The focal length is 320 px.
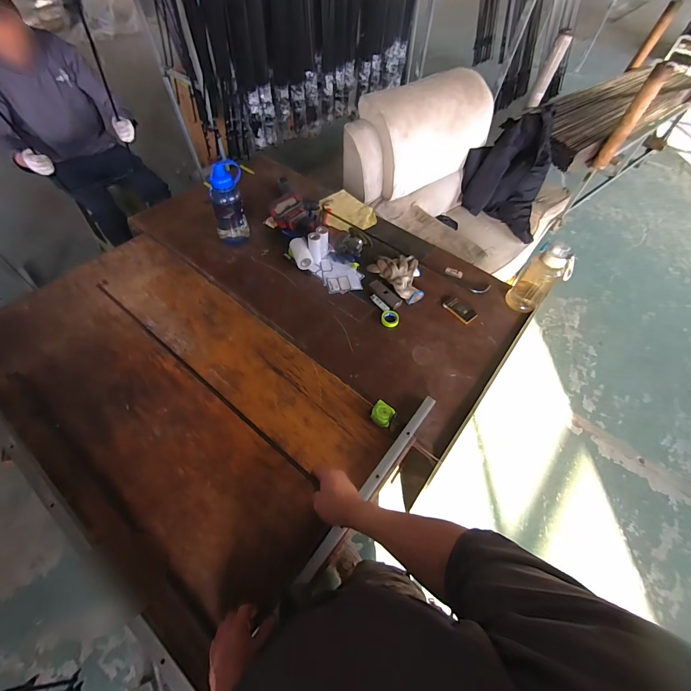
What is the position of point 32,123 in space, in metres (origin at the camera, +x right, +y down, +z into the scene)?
(-1.412, -1.004, 1.436)

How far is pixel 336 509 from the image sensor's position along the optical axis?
569 mm

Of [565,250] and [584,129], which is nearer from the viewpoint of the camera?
[565,250]

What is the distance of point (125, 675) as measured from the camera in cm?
108.2

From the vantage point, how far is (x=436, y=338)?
97.3 cm

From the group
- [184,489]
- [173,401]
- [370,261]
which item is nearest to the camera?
[184,489]

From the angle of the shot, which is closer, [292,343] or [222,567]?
[222,567]

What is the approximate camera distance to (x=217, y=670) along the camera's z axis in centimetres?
50.3

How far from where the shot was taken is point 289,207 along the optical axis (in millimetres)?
1160

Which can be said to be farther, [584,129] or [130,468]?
[584,129]

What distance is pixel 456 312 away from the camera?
1031mm

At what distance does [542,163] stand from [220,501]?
89.57 inches

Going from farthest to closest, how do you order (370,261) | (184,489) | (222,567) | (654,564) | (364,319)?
1. (654,564)
2. (370,261)
3. (364,319)
4. (184,489)
5. (222,567)

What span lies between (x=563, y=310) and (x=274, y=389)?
202.7 cm

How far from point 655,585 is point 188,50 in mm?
3095

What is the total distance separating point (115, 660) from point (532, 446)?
1846 millimetres

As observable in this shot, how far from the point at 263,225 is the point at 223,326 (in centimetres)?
49.1

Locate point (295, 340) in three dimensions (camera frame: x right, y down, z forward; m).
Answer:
(-0.147, -0.014, 0.930)

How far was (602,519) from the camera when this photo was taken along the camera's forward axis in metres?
1.38

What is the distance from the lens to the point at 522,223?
1895 millimetres

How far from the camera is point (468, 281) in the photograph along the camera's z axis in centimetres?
112.2

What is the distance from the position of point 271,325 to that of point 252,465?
403mm

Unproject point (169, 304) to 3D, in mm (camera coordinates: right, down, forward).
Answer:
(-542, -127, 981)
